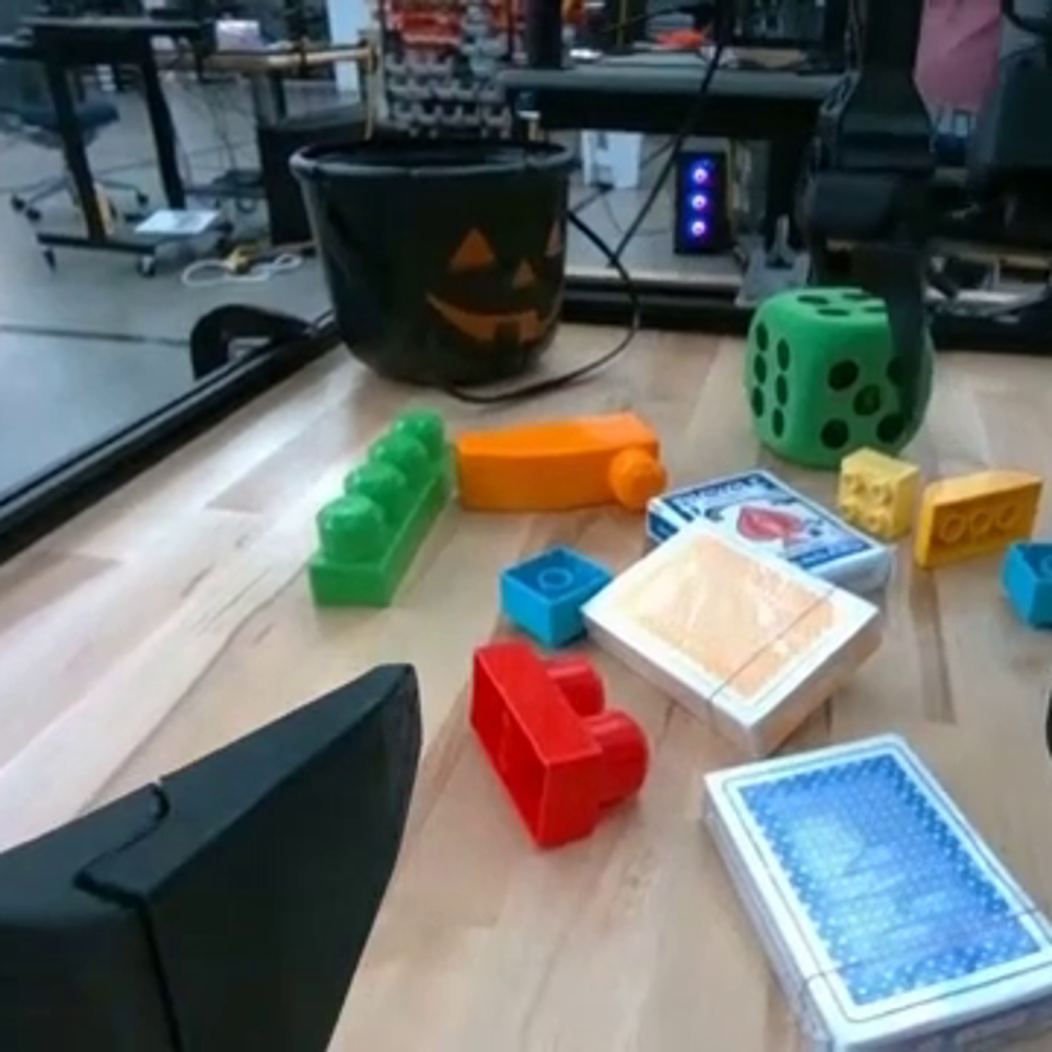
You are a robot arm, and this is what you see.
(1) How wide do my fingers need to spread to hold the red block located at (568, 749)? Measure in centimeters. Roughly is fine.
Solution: 4 cm
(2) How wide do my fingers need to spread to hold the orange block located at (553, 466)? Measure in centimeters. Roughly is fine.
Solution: 4 cm
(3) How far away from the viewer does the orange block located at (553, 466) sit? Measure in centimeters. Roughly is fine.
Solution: 46 cm
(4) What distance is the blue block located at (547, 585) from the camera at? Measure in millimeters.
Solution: 371 mm
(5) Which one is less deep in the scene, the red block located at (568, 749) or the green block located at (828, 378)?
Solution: the red block
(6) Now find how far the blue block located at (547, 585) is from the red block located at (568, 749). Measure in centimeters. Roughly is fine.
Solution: 10 cm
